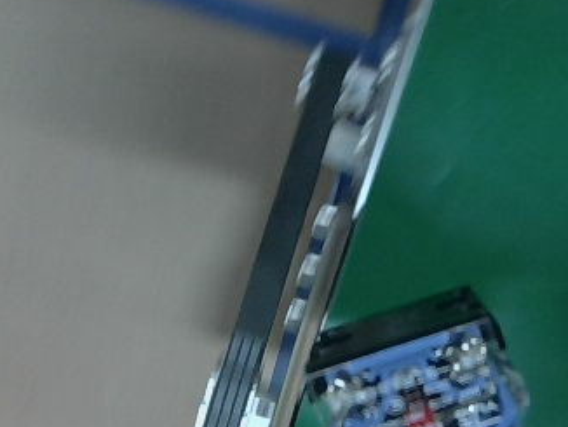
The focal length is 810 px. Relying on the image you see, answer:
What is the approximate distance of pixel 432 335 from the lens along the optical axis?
14.8cm

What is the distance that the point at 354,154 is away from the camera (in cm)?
23.3

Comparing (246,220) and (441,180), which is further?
(246,220)

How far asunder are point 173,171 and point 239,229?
0.03 metres

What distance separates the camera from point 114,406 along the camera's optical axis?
1.044 feet

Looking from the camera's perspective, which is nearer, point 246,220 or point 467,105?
point 467,105

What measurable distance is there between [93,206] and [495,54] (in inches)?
6.40

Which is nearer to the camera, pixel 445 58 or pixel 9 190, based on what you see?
pixel 445 58

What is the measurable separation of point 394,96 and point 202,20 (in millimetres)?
103

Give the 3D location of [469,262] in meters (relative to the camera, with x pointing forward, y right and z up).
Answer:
(0.224, 0.052, -0.014)

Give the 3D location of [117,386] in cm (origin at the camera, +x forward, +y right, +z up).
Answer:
(31.7, -6.3, -6.6)

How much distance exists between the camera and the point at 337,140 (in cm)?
25.6

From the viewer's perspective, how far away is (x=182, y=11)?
0.29m

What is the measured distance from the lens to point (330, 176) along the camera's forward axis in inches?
10.44

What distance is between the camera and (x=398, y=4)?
11.34 inches

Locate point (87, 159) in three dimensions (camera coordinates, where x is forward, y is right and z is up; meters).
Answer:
(0.305, -0.071, 0.020)

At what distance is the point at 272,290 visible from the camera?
0.26 m

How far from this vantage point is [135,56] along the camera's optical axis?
0.979 feet

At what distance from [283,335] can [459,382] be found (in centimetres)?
11.3

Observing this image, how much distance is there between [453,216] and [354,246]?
0.03m

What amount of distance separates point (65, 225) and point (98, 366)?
5.5cm
